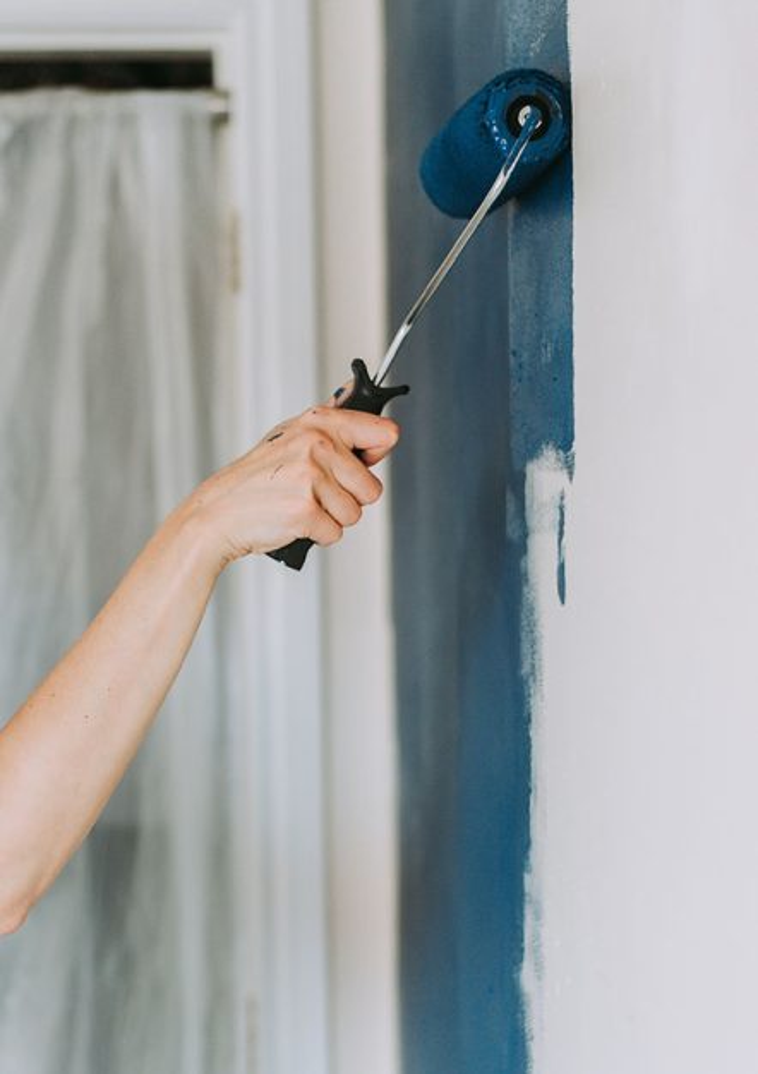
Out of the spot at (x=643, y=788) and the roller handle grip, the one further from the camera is the roller handle grip.
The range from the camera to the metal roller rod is one hundred four centimetres.
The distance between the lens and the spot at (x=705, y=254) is eighty-four centimetres.
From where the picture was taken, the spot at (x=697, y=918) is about eighty-six centimetres away.
